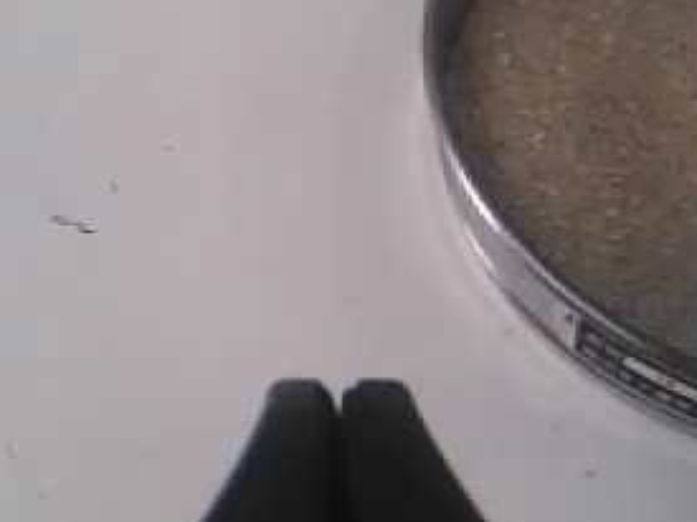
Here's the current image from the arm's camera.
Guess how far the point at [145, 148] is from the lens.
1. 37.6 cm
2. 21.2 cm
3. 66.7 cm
1
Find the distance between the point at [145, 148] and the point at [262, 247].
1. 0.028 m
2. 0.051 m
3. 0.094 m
2
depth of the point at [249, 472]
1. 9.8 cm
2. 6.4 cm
1
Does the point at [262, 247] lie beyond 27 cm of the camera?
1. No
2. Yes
2
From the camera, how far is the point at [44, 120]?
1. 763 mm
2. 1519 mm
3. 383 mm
3
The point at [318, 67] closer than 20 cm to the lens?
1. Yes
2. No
2
